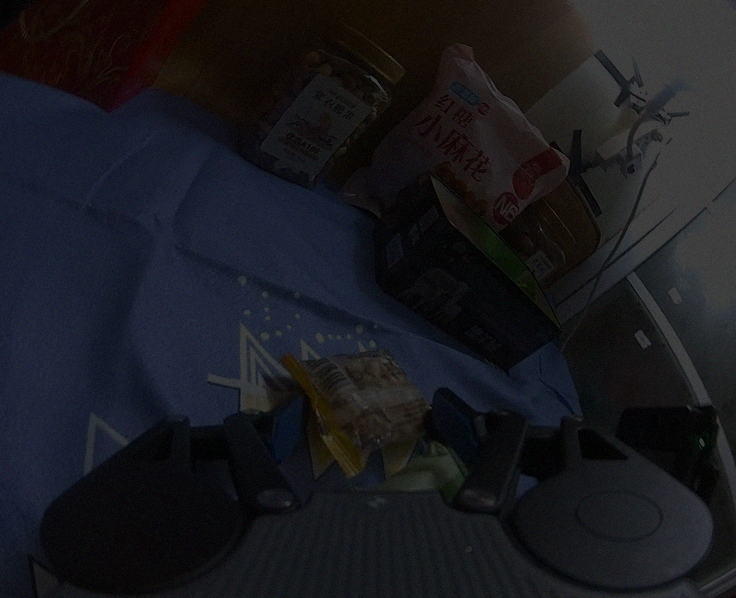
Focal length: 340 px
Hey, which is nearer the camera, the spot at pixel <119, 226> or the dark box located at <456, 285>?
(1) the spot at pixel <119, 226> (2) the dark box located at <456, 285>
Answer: 1
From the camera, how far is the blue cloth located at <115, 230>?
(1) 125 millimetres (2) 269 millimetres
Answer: 1
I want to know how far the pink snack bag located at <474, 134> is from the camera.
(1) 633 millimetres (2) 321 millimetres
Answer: 2
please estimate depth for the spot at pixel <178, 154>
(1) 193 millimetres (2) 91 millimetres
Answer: 1
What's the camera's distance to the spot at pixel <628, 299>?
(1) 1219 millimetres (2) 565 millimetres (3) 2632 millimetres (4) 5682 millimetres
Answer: 2
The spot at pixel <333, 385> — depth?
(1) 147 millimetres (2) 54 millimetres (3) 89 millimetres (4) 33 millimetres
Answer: 1
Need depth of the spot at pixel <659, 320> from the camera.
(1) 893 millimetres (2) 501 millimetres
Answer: 2
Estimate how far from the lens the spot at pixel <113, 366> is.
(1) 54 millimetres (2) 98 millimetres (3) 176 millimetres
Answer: 2
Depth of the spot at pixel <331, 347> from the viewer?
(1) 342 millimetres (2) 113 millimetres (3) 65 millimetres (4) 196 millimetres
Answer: 4
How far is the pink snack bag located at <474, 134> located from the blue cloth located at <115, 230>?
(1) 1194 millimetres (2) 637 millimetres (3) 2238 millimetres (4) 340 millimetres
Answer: 4
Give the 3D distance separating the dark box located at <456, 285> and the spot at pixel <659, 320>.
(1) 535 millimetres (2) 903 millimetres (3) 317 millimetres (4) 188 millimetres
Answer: 1
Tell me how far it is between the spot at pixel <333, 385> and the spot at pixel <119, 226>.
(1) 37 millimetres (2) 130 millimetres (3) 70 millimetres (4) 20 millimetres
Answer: 2
